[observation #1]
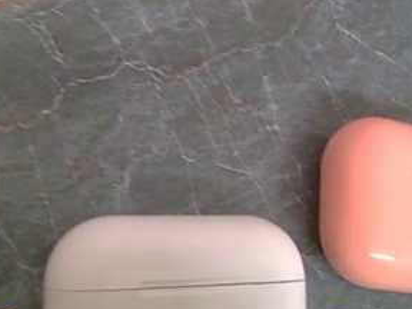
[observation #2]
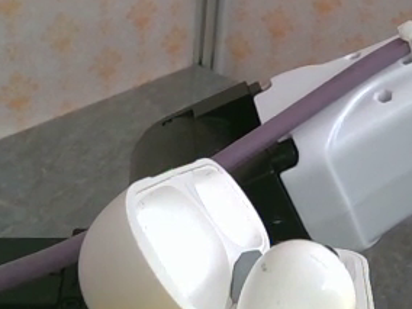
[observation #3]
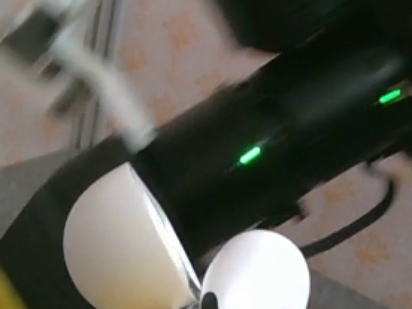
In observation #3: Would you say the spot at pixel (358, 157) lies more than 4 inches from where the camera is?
Yes
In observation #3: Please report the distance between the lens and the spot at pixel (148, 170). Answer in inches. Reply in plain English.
The camera sees the spot at pixel (148, 170) at a depth of 9.0 inches.
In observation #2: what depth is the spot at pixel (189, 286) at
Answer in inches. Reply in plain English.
Measured from the camera, the spot at pixel (189, 286) is 2.9 inches away.
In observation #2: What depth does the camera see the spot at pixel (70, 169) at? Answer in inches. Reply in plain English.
From the lens, the spot at pixel (70, 169) is about 27.0 inches away.
